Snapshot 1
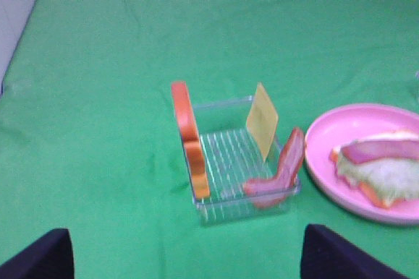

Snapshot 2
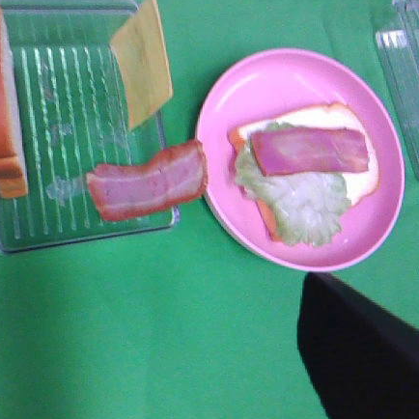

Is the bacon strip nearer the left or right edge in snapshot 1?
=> right
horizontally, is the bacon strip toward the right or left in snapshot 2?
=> left
